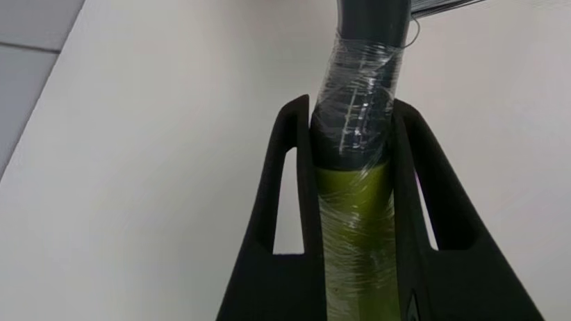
Operator: Between the spot at pixel (64, 196) and the spot at pixel (220, 24), what's closest to the camera? Use a full sentence.
Robot: Of the two, the spot at pixel (64, 196) and the spot at pixel (220, 24), the one nearest the camera is the spot at pixel (220, 24).
Operator: Between the spot at pixel (342, 317) and the spot at pixel (201, 99), what's closest to the camera? Use a full sentence.
Robot: Of the two, the spot at pixel (342, 317) and the spot at pixel (201, 99), the one nearest the camera is the spot at pixel (342, 317).
Operator: Between the spot at pixel (489, 194) and the spot at pixel (244, 167), what's closest to the camera? Use a full sentence.
Robot: Of the two, the spot at pixel (489, 194) and the spot at pixel (244, 167), the one nearest the camera is the spot at pixel (489, 194).
